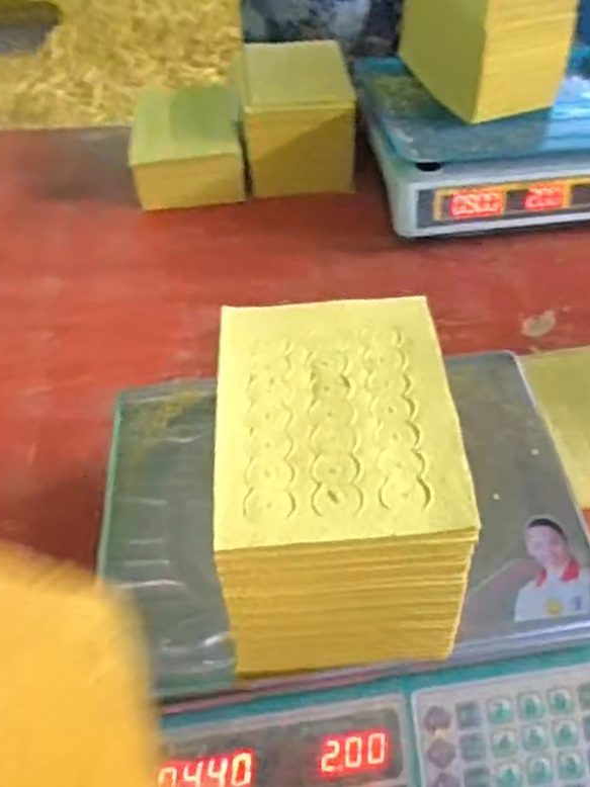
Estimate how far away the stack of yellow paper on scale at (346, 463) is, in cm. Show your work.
Edge pixels: (346, 300), (346, 666)
Actual span ≈ 20.4 cm
Span in pixels = 666 - 300 = 366 px
Focal length ≈ 720 px
Depth = focal length × actual span / span in pixels = 720 × 20.4 / 366 = 40.1 cm
